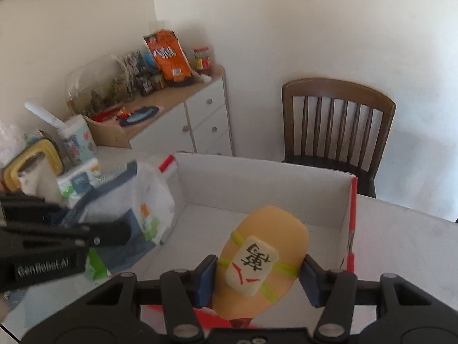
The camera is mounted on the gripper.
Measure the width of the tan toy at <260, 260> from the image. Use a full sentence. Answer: For the tan toy at <260, 260>, the width is 40 mm.
